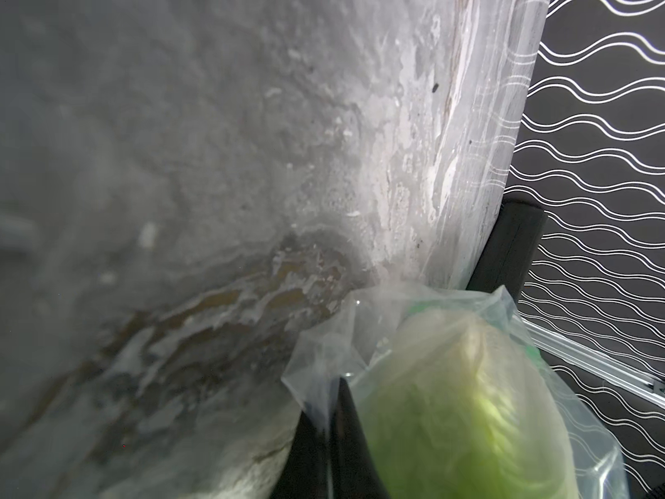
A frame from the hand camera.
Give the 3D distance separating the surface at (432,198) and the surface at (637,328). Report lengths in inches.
25.8in
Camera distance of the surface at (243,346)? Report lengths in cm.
7.0cm
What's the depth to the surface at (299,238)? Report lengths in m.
0.073m
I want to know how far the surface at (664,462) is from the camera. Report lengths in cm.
56.1cm
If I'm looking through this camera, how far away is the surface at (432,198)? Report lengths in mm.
148mm
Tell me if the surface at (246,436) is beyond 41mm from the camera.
yes
